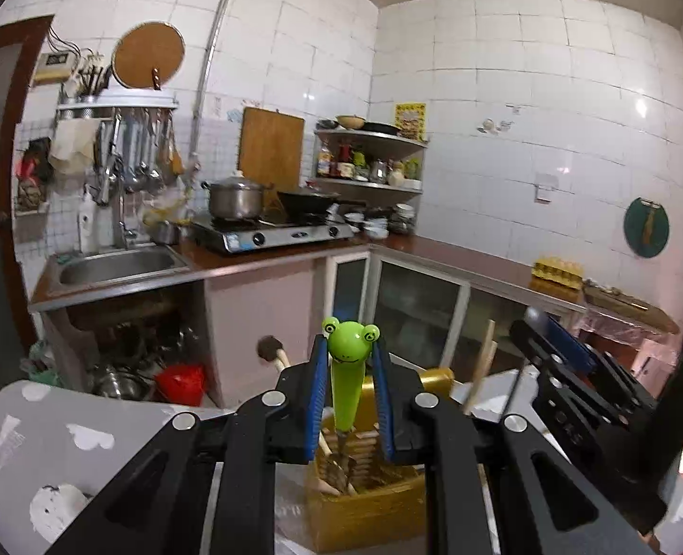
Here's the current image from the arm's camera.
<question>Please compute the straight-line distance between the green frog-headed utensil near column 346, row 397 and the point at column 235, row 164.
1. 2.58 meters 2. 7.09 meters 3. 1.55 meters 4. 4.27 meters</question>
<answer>3. 1.55 meters</answer>
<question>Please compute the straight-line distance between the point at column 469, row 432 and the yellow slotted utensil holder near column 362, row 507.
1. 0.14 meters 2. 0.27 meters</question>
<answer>1. 0.14 meters</answer>
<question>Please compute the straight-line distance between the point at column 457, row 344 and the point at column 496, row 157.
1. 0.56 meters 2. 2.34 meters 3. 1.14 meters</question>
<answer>3. 1.14 meters</answer>
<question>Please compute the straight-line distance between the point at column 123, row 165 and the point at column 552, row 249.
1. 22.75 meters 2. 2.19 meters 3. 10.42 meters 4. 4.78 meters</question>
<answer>2. 2.19 meters</answer>
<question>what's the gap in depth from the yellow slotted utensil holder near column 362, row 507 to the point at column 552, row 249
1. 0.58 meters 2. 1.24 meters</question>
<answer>2. 1.24 meters</answer>
